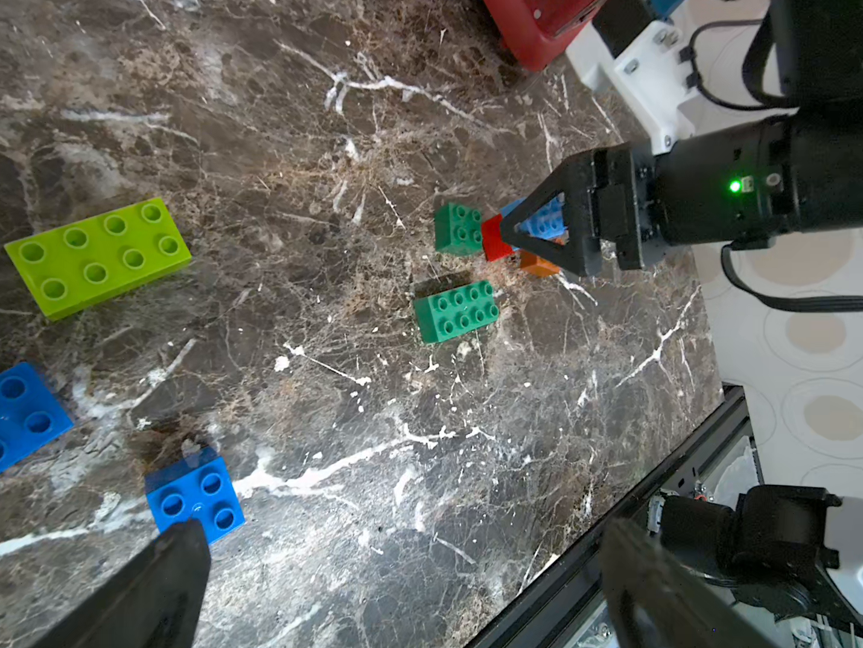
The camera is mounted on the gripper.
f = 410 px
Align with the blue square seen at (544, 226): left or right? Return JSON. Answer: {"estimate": "right"}
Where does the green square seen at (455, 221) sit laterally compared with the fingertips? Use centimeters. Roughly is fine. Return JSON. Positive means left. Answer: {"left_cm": -4}
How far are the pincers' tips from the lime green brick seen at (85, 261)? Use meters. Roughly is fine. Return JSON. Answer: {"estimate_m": 0.18}
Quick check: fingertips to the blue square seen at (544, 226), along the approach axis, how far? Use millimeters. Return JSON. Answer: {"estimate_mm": 229}
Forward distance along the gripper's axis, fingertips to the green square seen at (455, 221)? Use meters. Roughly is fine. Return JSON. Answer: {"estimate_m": 0.24}
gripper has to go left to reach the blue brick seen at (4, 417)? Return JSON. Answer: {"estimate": true}
